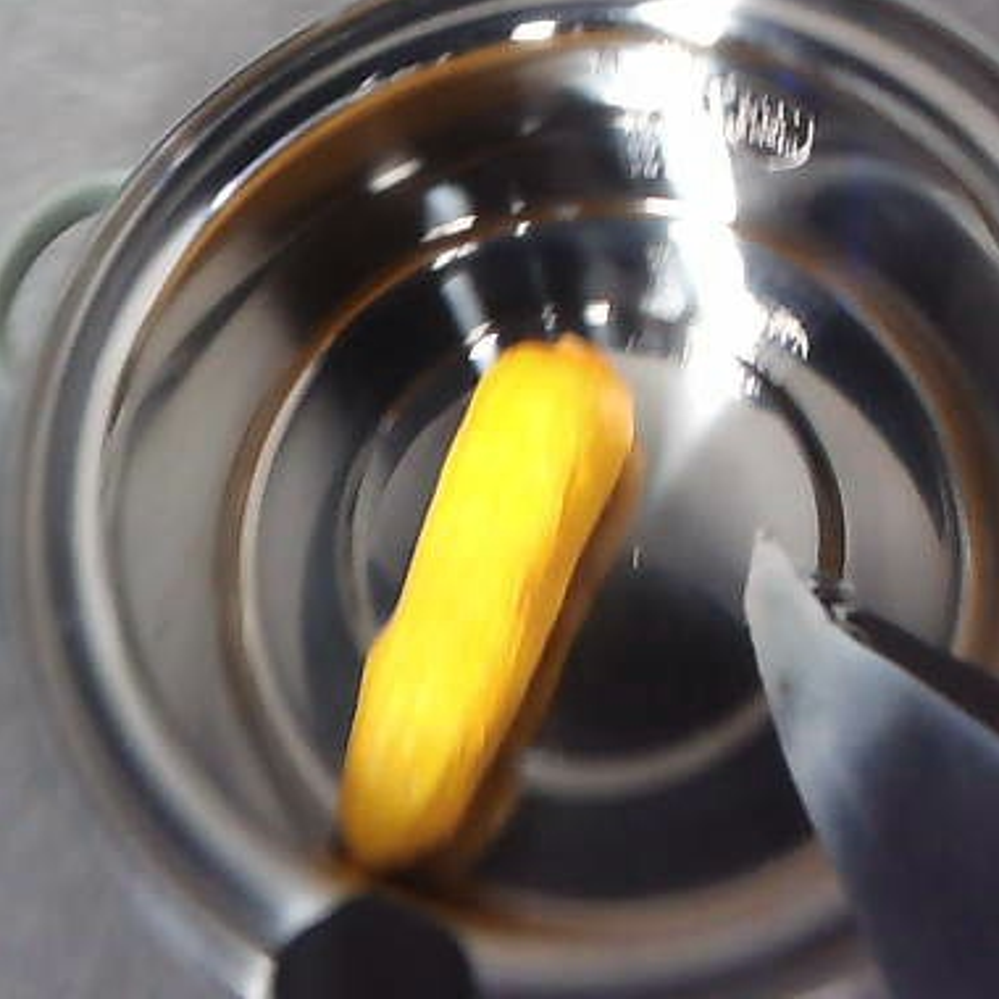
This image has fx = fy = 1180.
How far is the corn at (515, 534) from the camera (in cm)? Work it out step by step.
Real span ≈ 13.3 cm
Opposite edges: (382, 871), (590, 346)
Span in the image = √((590 - 382)² + (871 - 346)²) = 565 px
Distance from the camera = focal length × real span / span in the image = 1180 × 13.3 / 565 = 27.8 cm
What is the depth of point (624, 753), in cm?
30.6
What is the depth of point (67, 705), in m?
0.243
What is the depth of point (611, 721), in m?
0.310
